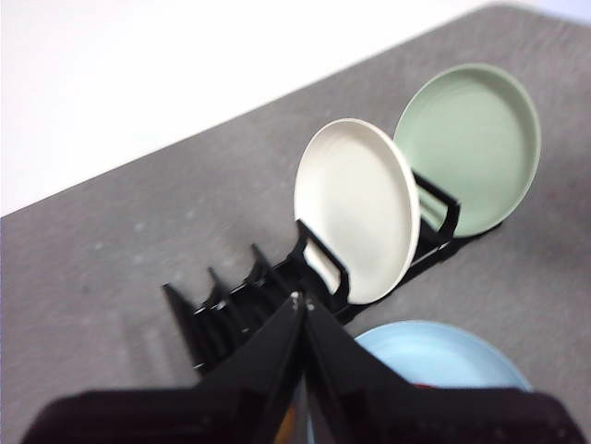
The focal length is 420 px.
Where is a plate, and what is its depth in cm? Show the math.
Position in the image: (466, 133)
Endpoints: (435, 78), (518, 204)
Apparent size = √((518 - 435)² + (204 - 78)²) = 151 px
True size ≈ 18.4 cm
Depth = focal length · true size / apparent size = 420 · 18.4 / 151 = 51.2 cm
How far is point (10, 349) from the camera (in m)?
0.548
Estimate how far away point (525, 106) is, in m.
0.462
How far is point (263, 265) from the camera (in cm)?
52.3
